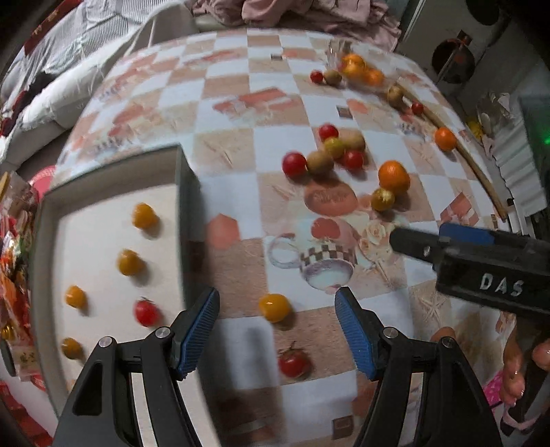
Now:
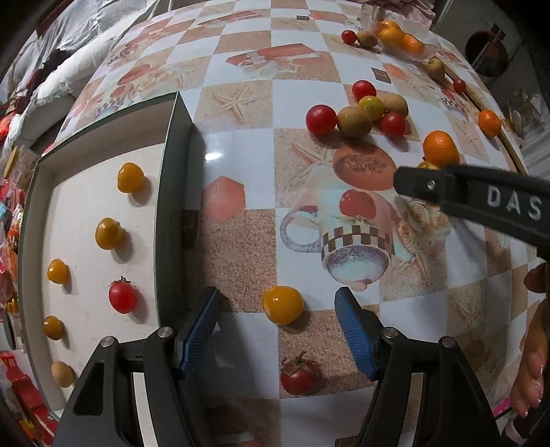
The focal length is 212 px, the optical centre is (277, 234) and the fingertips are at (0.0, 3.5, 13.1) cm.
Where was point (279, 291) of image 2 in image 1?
[270, 298]
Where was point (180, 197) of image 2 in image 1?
[187, 231]
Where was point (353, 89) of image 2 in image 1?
[319, 132]
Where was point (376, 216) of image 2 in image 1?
[340, 236]
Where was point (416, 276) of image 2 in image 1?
[378, 279]
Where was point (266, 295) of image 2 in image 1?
[261, 302]
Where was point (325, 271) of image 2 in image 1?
[303, 281]
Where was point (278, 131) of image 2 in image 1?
[260, 175]
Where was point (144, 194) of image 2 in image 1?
[156, 229]
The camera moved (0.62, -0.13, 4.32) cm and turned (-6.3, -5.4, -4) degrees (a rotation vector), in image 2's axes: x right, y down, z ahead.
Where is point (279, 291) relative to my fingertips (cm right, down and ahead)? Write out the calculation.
In image 1: (270, 298)
Lens distortion: small
With the camera's turn undone = (270, 298) rotated by (6.3, 5.4, 4) degrees = (286, 273)
Disparity in y = 273 - 291 = -18 px
Pixels from centre = 273 - 234 = 39 px
Depth = (focal length * move down - pixels from centre * move ahead) / disparity = (212 * (-0.13) - 39 * 4.32) / (-18) = (-27.56 - 168.48) / (-18) = -196.04 / (-18) = 10.9 cm
Right of the camera = (x - centre x) * depth / focal length = (279 - 277) * 10.9 / 212 = 0.1 cm
Down from the camera = (y - centre y) * depth / focal length = (291 - 234) * 10.9 / 212 = 2.9 cm
Offset = (right, down, depth) - fingertips = (0.1, 2.9, 10.9) - (0.0, 3.5, 13.1) = (0.1, -0.6, -2.2) cm
Would the fingertips close on that exact spot? maybe
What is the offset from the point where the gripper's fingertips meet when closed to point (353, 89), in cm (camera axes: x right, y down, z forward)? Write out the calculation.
In image 1: (319, 132)
Lens distortion: too large to triangulate
Depth ~ 14.5 cm
Right of the camera ~ 6.7 cm
Down from the camera ~ -12.7 cm
Offset = (right, down, depth) - fingertips = (6.7, -12.7, 14.5) - (0.0, 3.5, 13.1) = (6.7, -16.2, 1.4) cm
Would the fingertips close on that exact spot? no
